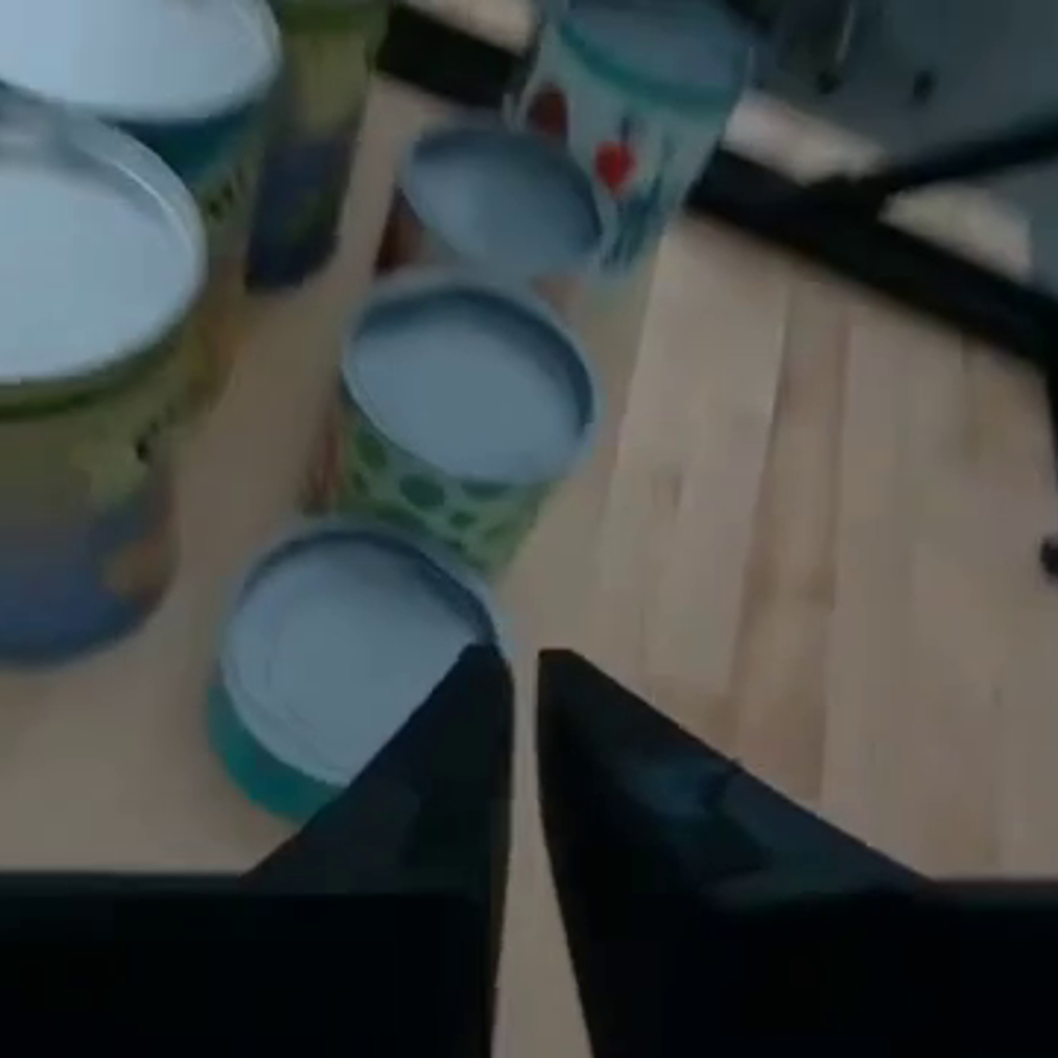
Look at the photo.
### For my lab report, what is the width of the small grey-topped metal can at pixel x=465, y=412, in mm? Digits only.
59

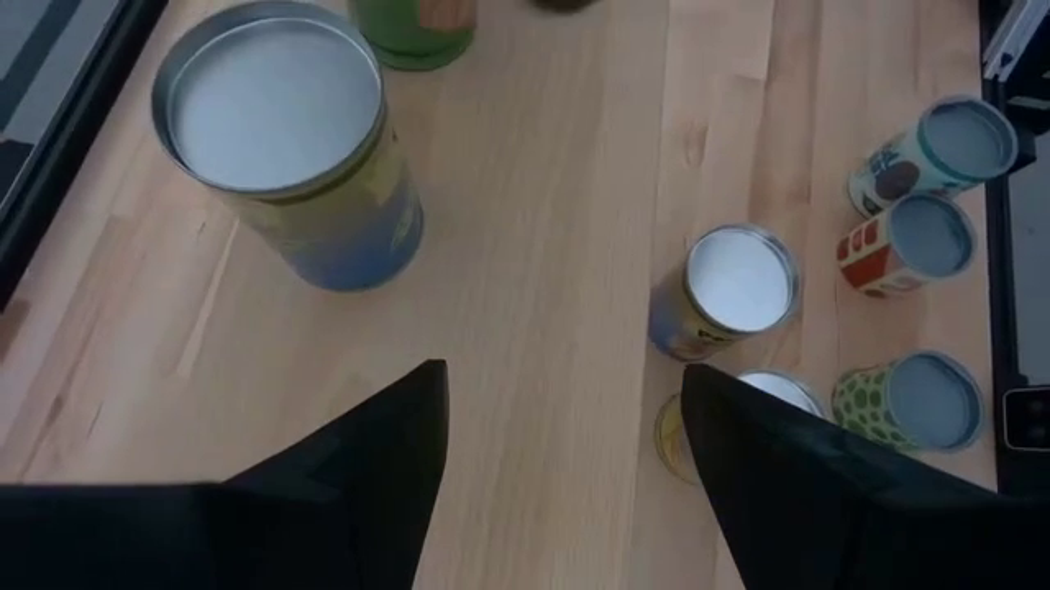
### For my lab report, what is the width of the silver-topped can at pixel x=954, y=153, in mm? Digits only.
57

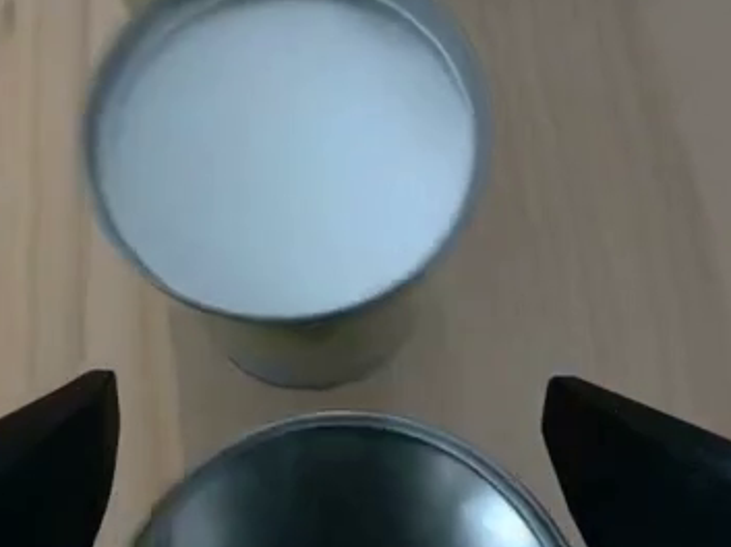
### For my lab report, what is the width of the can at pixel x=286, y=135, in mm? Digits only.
66

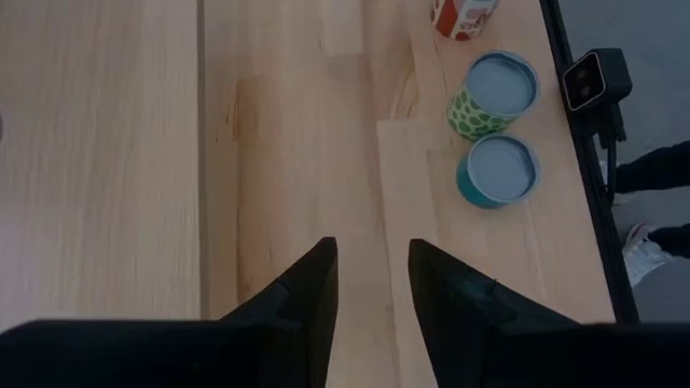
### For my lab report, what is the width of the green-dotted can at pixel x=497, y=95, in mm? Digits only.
56

